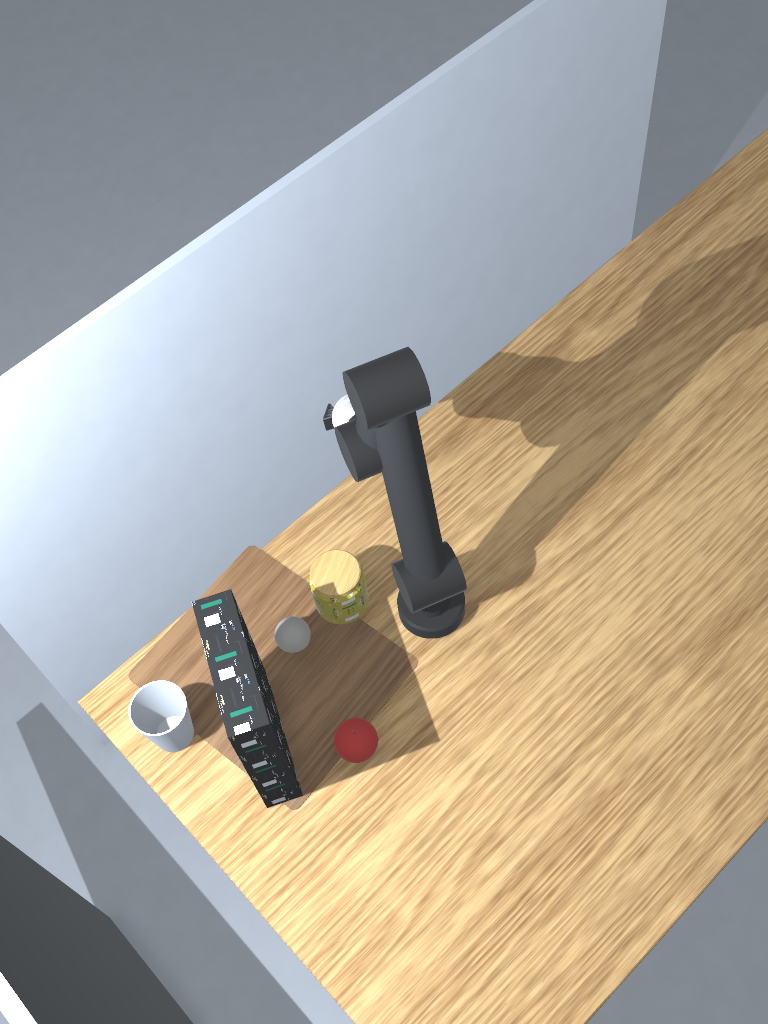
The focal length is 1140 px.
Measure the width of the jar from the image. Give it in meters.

0.08

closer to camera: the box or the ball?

box

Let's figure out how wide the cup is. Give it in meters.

0.11

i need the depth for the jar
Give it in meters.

1.75

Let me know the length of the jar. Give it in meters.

0.12

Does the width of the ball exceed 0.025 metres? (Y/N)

Y

